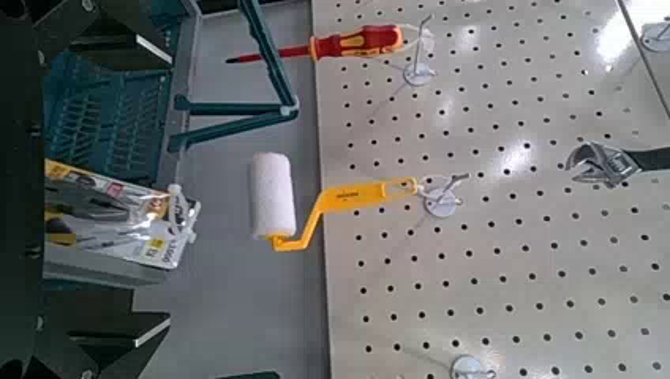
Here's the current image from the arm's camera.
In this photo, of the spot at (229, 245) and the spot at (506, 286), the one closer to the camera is the spot at (506, 286).
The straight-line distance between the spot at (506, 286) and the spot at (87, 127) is 453 millimetres.
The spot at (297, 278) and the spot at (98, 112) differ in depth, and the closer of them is the spot at (98, 112).
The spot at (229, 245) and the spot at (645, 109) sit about 516 millimetres from each other.
